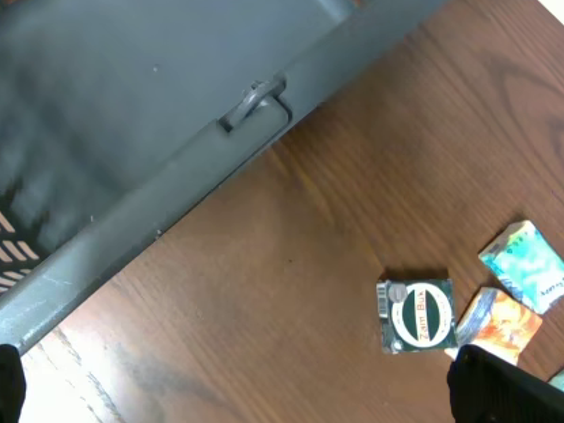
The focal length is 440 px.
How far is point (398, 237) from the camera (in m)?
0.42
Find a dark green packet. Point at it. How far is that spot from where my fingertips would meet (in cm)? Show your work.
Where the fingertips would meet: pixel (228, 373), depth ≈ 9.5 cm
Dark green packet: pixel (415, 302), depth ≈ 39.0 cm
Ahead = object depth − fingertip depth = 39.0 − 9.5 = 29.5 cm
Right of the fingertips ≈ 16.2 cm
Down from the fingertips ≈ 4.2 cm
Straight-line distance = √(ahead² + right² + down²) = √(29.5² + 16.2² + 4.2²) = 33.9 cm
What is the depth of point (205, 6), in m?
0.40
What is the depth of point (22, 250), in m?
0.34
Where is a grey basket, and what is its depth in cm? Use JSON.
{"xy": [10, 147], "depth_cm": 37.2}
